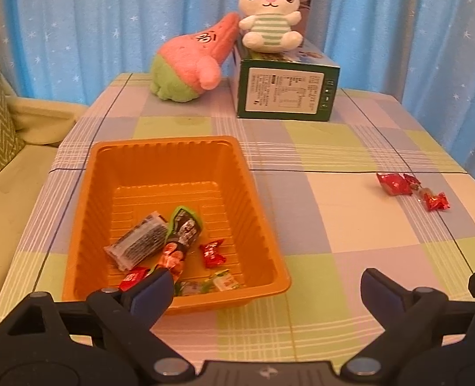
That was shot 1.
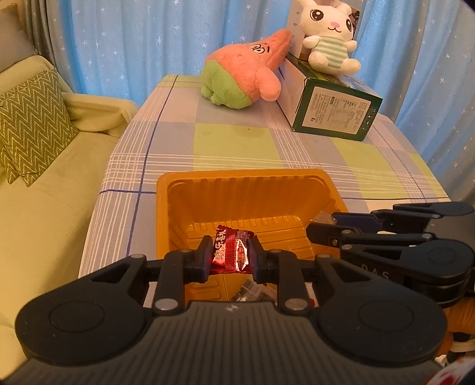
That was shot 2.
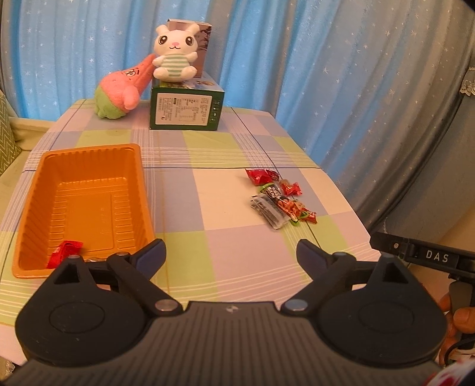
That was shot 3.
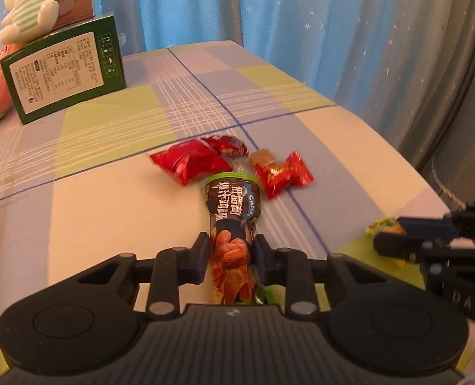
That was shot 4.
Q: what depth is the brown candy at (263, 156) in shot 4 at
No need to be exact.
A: I'd say 222 mm.
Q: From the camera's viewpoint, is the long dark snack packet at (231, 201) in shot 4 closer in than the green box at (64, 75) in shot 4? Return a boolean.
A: True
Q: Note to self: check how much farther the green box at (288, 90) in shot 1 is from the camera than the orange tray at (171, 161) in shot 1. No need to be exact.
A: 162 mm farther.
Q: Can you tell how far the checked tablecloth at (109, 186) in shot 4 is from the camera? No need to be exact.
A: Approximately 206 mm.
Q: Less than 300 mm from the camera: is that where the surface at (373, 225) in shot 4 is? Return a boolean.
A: True
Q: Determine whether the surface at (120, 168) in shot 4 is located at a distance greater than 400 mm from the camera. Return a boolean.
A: False
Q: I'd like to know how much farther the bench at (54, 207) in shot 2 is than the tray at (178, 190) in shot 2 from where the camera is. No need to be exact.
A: Depth difference is 365 mm.
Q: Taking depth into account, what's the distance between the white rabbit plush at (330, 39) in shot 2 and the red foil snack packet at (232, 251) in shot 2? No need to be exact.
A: approx 430 mm
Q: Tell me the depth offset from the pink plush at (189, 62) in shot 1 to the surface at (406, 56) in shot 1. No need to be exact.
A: The surface at (406, 56) in shot 1 sits 143 mm further back.
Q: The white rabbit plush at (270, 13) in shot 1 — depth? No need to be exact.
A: 574 mm, roughly.
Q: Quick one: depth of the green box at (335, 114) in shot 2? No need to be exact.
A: Estimated at 418 mm.
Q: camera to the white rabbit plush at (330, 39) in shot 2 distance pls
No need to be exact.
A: Somewhere near 331 mm.
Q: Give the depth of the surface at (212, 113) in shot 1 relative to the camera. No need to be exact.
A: Looks like 672 mm.
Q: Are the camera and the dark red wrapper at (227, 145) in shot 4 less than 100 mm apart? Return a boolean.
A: False
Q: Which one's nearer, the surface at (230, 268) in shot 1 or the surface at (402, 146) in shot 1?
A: Should be the surface at (230, 268) in shot 1.
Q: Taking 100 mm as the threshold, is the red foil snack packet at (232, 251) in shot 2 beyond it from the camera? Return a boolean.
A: True
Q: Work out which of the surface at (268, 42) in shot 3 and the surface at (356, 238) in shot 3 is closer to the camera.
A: That's the surface at (356, 238) in shot 3.
